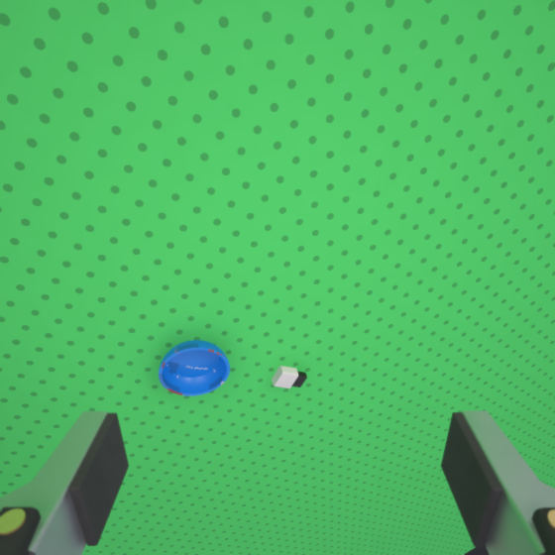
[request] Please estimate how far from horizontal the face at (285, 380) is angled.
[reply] ~1°
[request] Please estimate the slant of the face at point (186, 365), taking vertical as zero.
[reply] ~90°
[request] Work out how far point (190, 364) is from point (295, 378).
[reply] ~10 cm
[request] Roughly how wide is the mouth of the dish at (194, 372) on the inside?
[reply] ~6 cm
